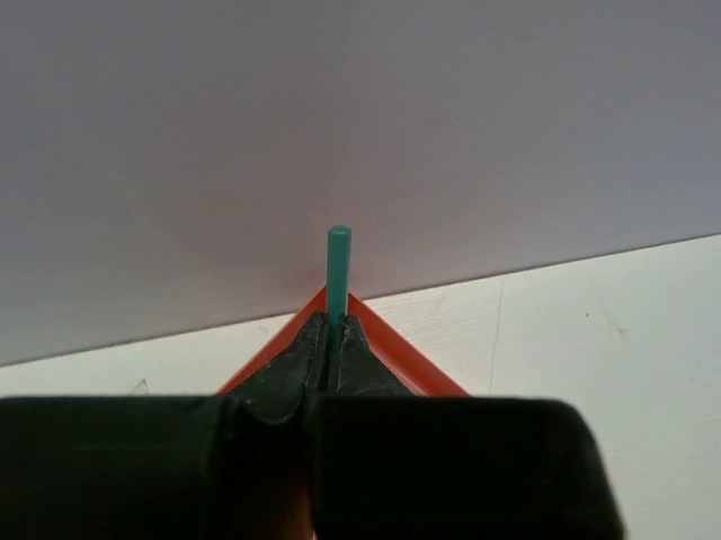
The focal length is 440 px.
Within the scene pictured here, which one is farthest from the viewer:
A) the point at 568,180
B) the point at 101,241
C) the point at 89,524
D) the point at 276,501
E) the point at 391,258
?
the point at 391,258

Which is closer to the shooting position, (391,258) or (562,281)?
(391,258)

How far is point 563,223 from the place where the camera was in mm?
317

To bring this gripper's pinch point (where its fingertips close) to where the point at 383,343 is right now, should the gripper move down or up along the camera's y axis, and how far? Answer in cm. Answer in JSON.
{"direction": "down", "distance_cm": 3.5}

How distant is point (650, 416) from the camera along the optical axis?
30.8 cm

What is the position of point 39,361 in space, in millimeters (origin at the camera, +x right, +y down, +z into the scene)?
(-258, 72, 362)

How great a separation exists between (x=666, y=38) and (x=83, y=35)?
0.792 feet

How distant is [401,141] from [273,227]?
94 millimetres

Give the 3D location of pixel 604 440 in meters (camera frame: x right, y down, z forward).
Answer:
(0.175, 0.115, 0.303)

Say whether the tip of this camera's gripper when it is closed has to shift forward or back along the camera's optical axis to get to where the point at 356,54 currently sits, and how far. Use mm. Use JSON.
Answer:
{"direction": "forward", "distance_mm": 30}

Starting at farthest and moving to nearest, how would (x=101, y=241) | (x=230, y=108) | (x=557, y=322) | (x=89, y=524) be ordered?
(x=557, y=322) → (x=101, y=241) → (x=230, y=108) → (x=89, y=524)

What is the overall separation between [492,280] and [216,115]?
0.260 m

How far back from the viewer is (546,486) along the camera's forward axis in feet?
0.099

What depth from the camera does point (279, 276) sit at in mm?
316

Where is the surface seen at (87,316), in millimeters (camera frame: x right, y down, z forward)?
(-193, 31, 320)

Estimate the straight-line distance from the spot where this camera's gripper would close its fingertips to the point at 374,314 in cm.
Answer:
15.3

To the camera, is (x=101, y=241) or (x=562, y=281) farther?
(x=562, y=281)

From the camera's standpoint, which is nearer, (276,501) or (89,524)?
(89,524)

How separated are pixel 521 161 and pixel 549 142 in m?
0.017

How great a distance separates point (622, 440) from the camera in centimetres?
30.2

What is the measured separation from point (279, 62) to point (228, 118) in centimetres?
3.6

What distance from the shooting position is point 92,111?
0.181 meters

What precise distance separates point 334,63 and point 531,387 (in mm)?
262

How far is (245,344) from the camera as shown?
1.165ft

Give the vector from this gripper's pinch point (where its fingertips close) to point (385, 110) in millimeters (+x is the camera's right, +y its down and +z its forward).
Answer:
(21, -93, 57)

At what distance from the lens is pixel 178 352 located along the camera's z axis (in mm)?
356

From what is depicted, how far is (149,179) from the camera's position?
21.9 centimetres
